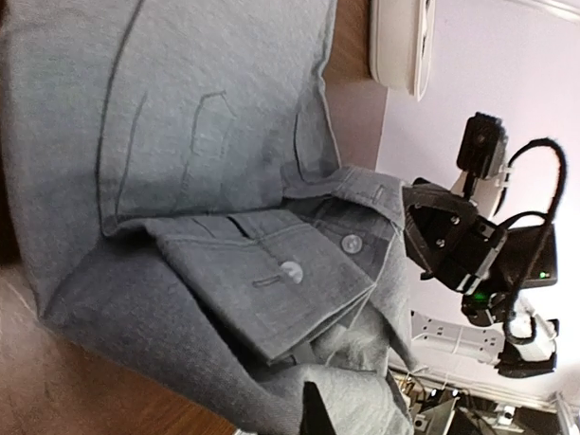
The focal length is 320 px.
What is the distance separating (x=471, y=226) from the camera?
0.24m

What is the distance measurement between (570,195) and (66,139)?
2.843 feet

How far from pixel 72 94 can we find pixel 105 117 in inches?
0.62

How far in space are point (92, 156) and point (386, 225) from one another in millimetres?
153

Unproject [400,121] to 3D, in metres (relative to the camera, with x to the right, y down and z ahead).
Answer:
(0.263, -0.231, 0.711)

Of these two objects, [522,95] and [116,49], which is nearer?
[116,49]

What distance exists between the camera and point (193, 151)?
136mm

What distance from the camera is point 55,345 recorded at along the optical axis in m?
0.10

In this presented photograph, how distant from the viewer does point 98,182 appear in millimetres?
97

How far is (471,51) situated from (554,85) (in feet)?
0.72

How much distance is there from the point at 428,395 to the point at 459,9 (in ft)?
3.38

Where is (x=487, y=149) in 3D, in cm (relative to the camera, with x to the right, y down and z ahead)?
(16.7, -5.9, 23.2)

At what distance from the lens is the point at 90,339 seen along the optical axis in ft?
0.25

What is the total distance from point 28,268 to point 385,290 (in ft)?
0.54

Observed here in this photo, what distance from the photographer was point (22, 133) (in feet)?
0.21

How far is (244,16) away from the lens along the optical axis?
135mm

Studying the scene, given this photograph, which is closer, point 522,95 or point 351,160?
point 351,160

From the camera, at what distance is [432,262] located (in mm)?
234

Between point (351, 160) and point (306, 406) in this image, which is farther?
point (351, 160)

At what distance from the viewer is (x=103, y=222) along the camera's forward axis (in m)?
0.10

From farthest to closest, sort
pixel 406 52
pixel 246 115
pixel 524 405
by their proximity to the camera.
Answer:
pixel 524 405
pixel 406 52
pixel 246 115

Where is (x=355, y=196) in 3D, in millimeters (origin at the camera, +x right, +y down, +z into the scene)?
(39, -13, 187)

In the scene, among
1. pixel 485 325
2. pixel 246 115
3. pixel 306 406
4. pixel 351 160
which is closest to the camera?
pixel 306 406
